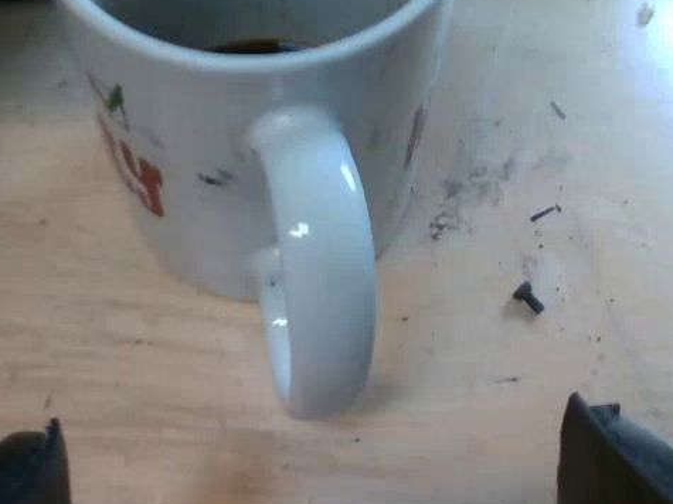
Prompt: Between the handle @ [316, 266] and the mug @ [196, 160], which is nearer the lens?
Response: The handle

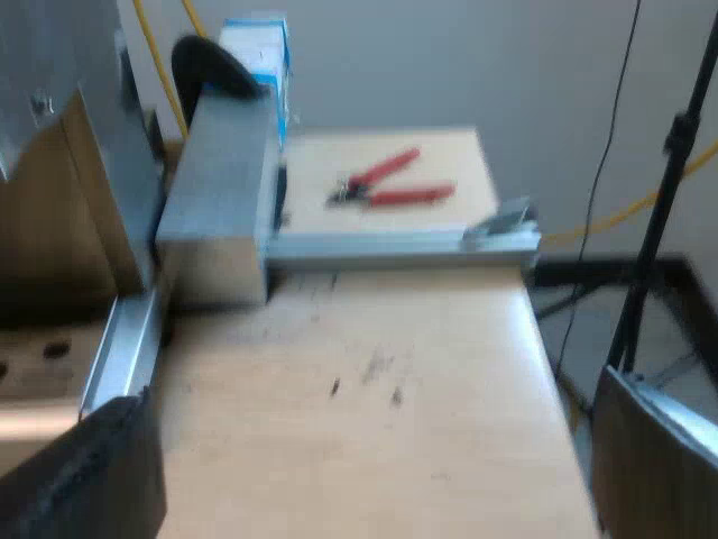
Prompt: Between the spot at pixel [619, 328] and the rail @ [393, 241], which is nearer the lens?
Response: The rail @ [393, 241]

